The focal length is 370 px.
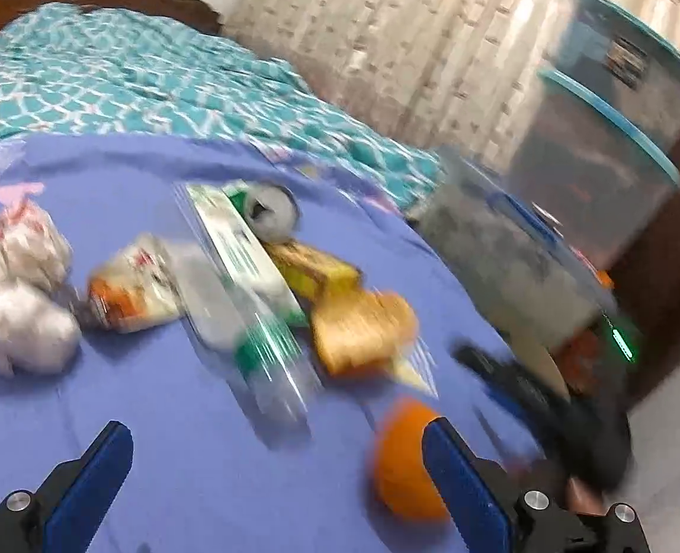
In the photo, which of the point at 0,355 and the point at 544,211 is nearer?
the point at 0,355

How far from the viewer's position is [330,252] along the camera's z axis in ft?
1.515

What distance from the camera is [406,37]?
133.5 cm

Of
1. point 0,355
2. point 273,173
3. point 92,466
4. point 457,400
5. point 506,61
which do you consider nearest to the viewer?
point 92,466

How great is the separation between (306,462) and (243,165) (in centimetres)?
44.5

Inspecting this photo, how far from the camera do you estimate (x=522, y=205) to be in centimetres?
61.2

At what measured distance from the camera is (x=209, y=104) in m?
0.873

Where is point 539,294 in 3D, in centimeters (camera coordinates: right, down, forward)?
(39.5, 2.1, 63.9)

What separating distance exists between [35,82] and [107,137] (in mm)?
593

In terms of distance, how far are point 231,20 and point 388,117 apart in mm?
1403

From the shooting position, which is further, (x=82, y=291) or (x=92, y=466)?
(x=82, y=291)

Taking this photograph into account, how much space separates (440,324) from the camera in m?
0.451

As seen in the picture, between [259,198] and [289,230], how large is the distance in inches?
1.67

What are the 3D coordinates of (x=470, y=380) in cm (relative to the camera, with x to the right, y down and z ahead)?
(15.2, 11.3, 38.6)

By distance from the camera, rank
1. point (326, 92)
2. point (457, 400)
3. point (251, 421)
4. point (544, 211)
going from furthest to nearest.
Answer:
point (326, 92) > point (544, 211) > point (457, 400) > point (251, 421)

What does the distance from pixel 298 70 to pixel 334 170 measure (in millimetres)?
1391

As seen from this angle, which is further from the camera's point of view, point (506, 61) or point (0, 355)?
point (506, 61)

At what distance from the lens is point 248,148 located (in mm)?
598

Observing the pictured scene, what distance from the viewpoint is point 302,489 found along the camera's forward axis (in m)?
0.193

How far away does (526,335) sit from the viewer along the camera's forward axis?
2.154 ft

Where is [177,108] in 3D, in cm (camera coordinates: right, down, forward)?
(-36.0, -41.2, 73.5)

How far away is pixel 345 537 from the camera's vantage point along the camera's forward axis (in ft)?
0.589

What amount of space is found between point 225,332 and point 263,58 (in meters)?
2.086
